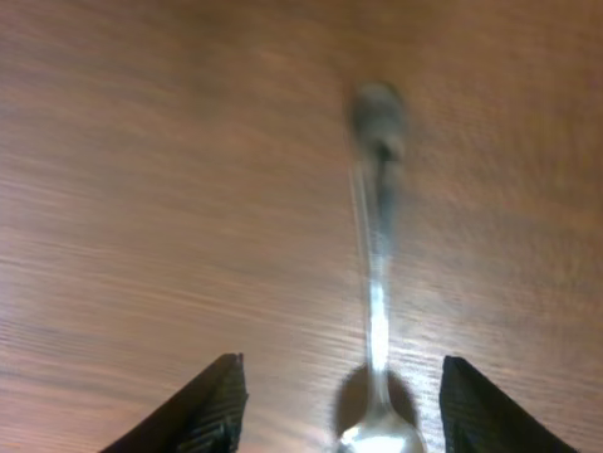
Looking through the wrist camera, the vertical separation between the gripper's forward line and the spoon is 10 cm down.
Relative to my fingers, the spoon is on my right.
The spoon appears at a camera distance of 19 cm.
